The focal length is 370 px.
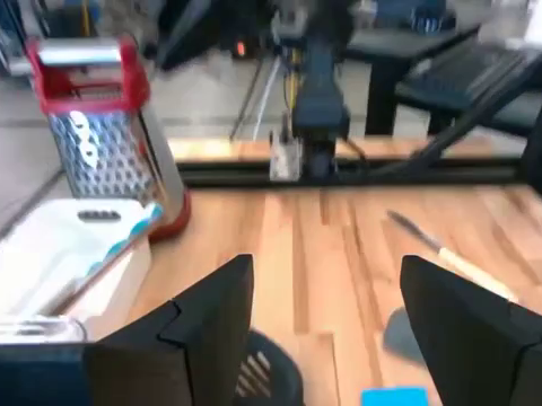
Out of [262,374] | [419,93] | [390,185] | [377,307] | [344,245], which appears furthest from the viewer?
[419,93]

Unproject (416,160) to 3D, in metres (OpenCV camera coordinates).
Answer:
(0.235, -0.068, 0.576)

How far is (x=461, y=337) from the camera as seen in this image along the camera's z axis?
2.85 inches

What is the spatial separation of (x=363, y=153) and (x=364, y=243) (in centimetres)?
23.0

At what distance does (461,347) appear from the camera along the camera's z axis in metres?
0.072

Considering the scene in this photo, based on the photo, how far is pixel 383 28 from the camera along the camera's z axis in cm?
88.7

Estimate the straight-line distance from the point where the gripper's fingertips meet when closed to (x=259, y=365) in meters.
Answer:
0.286

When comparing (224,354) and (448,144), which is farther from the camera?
(448,144)

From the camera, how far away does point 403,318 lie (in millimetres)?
390

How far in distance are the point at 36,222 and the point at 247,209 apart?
27.7 cm

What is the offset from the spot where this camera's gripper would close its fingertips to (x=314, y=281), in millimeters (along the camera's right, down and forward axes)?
(37, 78, 345)

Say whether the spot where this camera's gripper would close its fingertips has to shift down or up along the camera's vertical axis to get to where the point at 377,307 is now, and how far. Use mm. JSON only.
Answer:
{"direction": "down", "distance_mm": 101}

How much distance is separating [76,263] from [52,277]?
0.102ft

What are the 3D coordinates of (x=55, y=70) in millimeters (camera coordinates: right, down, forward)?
(-238, -147, 420)

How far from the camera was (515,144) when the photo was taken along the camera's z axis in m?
0.656

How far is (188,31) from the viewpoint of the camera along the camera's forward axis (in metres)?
0.230

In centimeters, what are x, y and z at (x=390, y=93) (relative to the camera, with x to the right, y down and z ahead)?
(27.4, -25.2, 81.9)

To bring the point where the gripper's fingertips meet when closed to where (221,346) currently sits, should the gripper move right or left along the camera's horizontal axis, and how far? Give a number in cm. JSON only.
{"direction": "left", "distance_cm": 2.8}

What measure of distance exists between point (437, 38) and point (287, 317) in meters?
0.765

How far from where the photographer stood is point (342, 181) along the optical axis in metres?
0.611

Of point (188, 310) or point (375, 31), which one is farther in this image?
point (375, 31)

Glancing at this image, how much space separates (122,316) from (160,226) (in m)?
0.140

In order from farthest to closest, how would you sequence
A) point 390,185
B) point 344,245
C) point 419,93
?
point 419,93 > point 390,185 > point 344,245

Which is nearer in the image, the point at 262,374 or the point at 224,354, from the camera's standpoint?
the point at 224,354

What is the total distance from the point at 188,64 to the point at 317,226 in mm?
342

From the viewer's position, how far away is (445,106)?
71.7 centimetres

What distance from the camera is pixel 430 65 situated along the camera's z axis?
797mm
